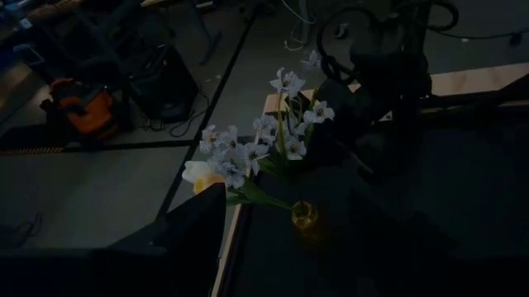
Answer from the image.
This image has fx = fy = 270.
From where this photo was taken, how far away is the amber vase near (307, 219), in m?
0.488 meters or so.
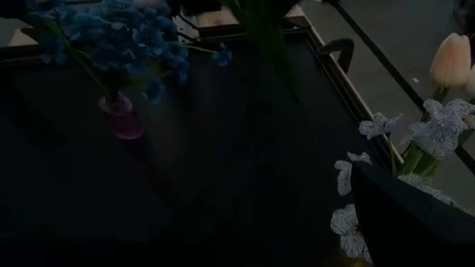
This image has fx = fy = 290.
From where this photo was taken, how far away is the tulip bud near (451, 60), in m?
0.249 meters or so.
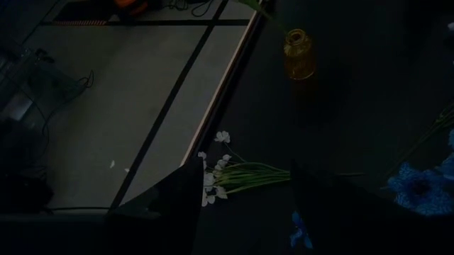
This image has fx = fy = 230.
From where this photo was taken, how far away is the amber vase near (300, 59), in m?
0.440 meters or so.
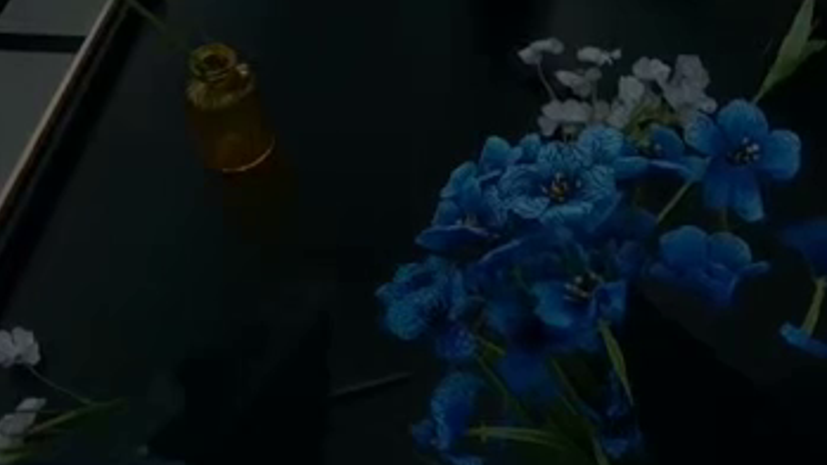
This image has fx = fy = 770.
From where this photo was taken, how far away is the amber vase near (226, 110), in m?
0.570 meters or so.
